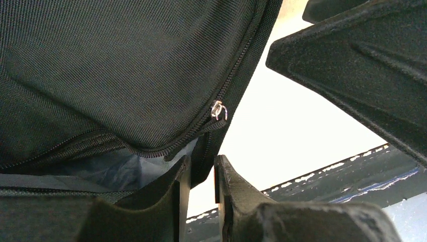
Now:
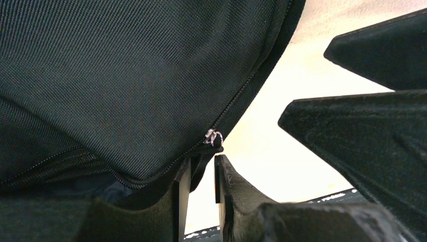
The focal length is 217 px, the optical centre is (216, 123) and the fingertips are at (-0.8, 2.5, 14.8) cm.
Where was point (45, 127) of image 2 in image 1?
[64, 111]
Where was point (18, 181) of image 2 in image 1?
[43, 159]
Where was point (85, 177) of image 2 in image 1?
[101, 156]
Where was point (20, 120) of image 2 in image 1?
[42, 105]
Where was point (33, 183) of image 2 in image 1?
[56, 162]
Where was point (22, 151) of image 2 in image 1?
[45, 133]
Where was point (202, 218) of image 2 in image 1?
[202, 202]
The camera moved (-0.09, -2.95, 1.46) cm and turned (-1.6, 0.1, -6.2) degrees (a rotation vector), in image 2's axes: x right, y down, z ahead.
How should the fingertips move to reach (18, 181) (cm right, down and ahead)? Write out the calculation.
Same point in image 1: (43, 159)
Lens distortion: small
With the camera's turn undone = (43, 159) rotated by (1.6, -0.1, 6.2) degrees = (40, 134)
Shift in y = 134 - 181 = -47 px
Pixels from centre = 134 - 123 = 11 px
Depth = (focal length · move down - pixels from centre · move ahead) / shift = (217 · (-2.95) - 11 · 1.46) / (-47) = (-640.15 - 16.06) / (-47) = -656.21 / (-47) = 14.0 cm
Right of the camera ≈ -13.0 cm
Down from the camera ≈ 3.8 cm
Offset = (right, down, depth) - fingertips = (-13.0, 3.8, 14.0) - (-0.8, 2.5, 14.8) = (-12.2, 1.3, -0.8) cm
Between the fingers? no
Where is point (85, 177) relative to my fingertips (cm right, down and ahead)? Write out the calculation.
Same point in image 1: (101, 156)
Lens distortion: small
With the camera's turn undone = (101, 156) rotated by (1.6, -0.1, 6.2) degrees = (98, 137)
Shift in y = 137 - 177 = -40 px
Pixels from centre = 137 - 123 = 14 px
Depth = (focal length · move down - pixels from centre · move ahead) / shift = (217 · (-2.95) - 14 · 1.46) / (-40) = (-640.15 - 20.44) / (-40) = -660.59 / (-40) = 16.5 cm
Right of the camera ≈ -10.1 cm
Down from the camera ≈ 4.2 cm
Offset = (right, down, depth) - fingertips = (-10.1, 4.2, 16.5) - (-0.8, 2.5, 14.8) = (-9.3, 1.7, 1.7) cm
Between the fingers? no
